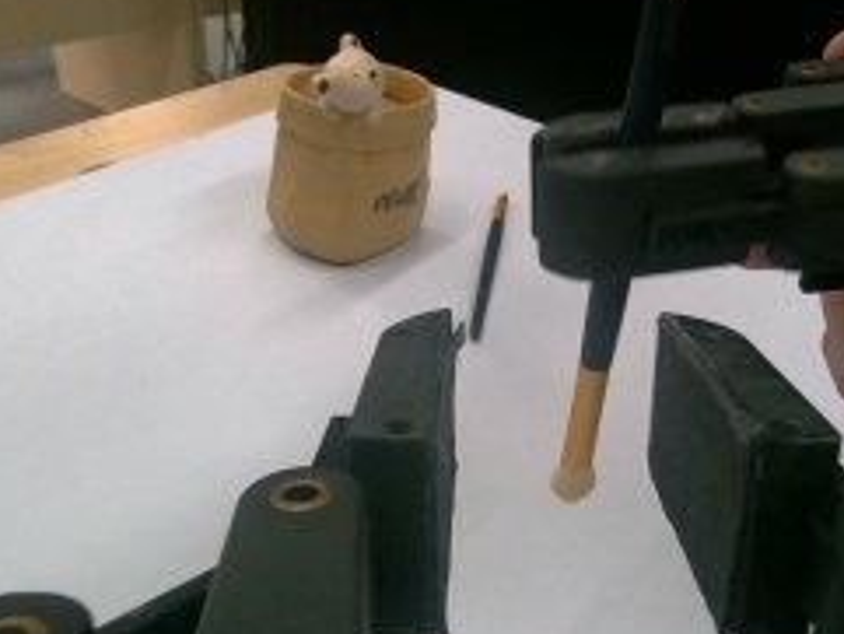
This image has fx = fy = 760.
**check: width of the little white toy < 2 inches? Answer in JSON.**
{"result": true}

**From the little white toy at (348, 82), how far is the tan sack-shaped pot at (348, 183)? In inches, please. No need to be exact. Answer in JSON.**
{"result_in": 2}

